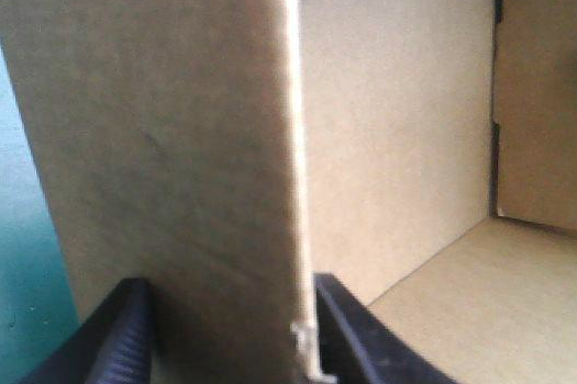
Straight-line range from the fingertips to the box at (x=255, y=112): 0.058 m.
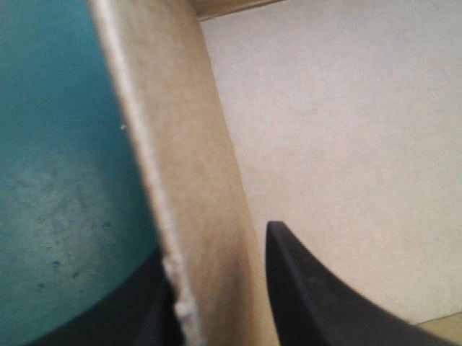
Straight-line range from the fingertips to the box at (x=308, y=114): 0.077 m.
